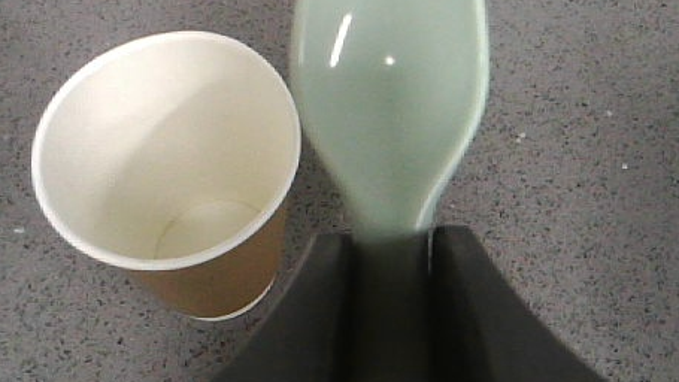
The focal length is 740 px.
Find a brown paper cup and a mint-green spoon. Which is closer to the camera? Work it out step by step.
Brown paper cup: pixel (166, 157), depth ~ 29.9 cm
Mint-green spoon: pixel (388, 51), depth ~ 12.2 cm
Compare the depths: 12.2 < 29.9
Closer to the camera: mint-green spoon
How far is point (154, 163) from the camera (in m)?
0.296
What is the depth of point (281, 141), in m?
0.262
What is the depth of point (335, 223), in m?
0.369
